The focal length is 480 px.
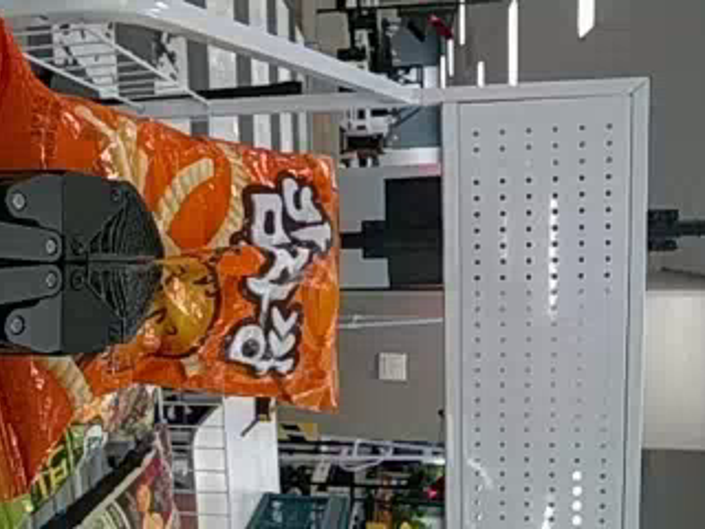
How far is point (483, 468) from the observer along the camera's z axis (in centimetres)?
52.5

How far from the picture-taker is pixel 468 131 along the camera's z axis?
491 millimetres

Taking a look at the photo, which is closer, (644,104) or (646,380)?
(644,104)

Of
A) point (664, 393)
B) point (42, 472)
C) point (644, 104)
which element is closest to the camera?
point (42, 472)

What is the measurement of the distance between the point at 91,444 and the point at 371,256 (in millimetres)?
1092

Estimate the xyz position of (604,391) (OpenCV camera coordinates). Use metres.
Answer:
(0.261, 0.132, 0.510)

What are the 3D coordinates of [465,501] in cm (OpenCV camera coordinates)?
(12.3, 25.9, 52.9)

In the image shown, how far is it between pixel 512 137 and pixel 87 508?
0.505 m

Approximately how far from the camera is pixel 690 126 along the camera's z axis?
2400 mm

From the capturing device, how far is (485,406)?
0.519 m

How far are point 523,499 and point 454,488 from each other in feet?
0.238

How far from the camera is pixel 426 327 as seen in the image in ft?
7.005

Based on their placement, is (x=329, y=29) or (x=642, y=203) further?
(x=329, y=29)

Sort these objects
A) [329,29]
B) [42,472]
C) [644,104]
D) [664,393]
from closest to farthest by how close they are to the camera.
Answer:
1. [42,472]
2. [644,104]
3. [664,393]
4. [329,29]

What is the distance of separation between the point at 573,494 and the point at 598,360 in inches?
5.83

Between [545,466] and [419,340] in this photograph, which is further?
[419,340]

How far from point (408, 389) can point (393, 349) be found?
0.628ft

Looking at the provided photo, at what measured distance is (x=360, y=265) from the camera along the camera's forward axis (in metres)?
2.162

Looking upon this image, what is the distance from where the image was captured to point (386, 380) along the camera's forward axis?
216.4 cm

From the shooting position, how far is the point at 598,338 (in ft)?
1.660

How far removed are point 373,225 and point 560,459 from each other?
0.932 meters

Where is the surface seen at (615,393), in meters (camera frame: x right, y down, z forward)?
(0.272, 0.134, 0.510)

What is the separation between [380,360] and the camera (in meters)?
2.160
